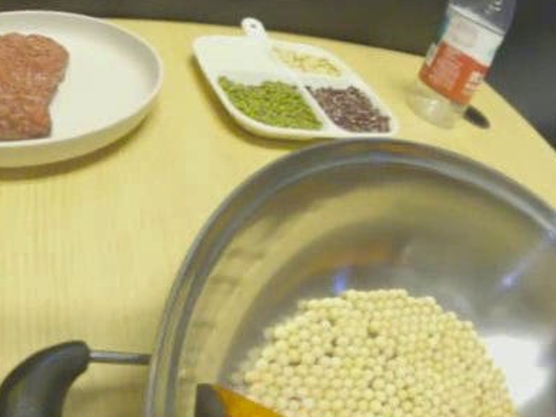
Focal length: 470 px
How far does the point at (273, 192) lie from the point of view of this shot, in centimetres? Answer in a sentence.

The depth of the point at (273, 192) is 18.2 cm.

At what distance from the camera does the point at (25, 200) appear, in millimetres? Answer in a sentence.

The camera is separated from the point at (25, 200) by 228 mm.

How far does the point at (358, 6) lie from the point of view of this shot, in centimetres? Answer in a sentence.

The camera is separated from the point at (358, 6) by 49.8 cm.

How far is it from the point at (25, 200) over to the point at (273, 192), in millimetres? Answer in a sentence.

The segment joining the point at (25, 200) and the point at (273, 192) has a length of 147 mm.

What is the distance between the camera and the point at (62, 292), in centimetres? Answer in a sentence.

The point at (62, 292) is at a depth of 19.9 cm.

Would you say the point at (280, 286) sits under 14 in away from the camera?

Yes

